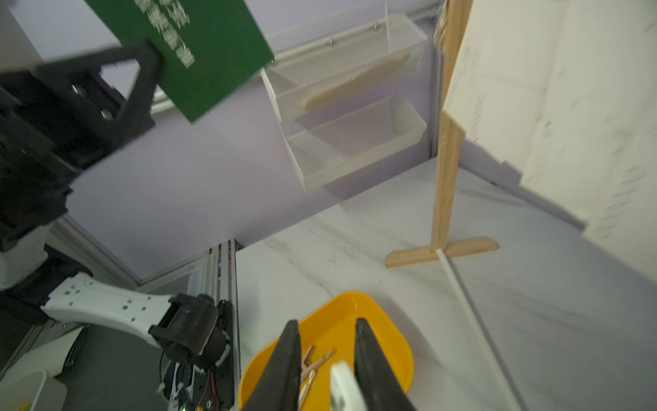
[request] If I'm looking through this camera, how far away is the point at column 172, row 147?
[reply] 20.9 in
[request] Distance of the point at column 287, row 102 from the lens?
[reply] 16.9 in
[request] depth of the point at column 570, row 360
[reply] 12.8 in
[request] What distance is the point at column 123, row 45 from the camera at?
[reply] 6.8 in
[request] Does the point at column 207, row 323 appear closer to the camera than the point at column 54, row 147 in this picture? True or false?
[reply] false
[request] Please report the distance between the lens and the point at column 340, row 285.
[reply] 19.7 in
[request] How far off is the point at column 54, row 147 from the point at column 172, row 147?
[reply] 15.8 in
